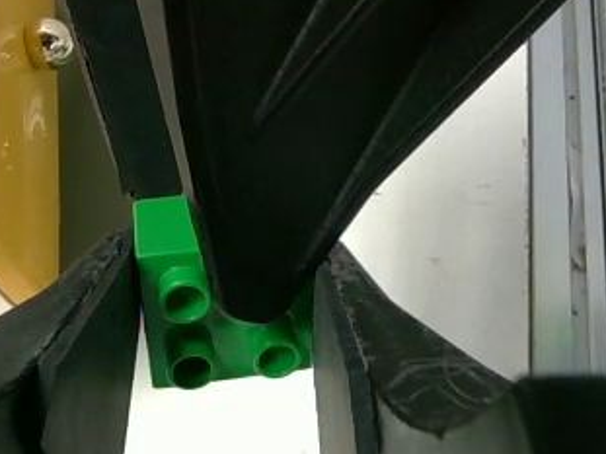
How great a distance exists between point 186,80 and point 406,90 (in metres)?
0.04

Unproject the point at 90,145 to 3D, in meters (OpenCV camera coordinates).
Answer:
(-0.101, -0.039, 0.356)

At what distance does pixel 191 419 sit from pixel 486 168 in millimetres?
218

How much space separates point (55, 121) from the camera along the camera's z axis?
344 millimetres

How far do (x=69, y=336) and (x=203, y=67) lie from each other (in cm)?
3.8

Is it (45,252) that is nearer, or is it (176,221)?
(176,221)

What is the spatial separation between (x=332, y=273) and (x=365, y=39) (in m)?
0.04

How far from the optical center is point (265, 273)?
122 mm

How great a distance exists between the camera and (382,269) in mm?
424

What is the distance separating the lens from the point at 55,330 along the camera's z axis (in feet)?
0.31

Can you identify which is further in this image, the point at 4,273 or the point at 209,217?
the point at 4,273

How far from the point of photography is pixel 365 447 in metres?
0.08

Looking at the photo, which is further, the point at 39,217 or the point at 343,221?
the point at 39,217

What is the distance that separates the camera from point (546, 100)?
1.583 feet

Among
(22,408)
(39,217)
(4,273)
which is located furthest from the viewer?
(39,217)

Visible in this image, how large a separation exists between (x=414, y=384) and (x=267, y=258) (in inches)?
1.79

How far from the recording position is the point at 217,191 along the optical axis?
0.11 meters

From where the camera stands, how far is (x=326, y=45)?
10.5cm

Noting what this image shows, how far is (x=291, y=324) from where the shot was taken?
0.468 feet

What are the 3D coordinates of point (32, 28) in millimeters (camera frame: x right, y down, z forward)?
(-116, -85, 316)

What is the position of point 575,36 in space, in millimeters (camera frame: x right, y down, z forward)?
(181, -127, 510)

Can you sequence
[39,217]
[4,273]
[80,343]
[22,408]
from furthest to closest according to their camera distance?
[39,217] > [4,273] > [80,343] > [22,408]
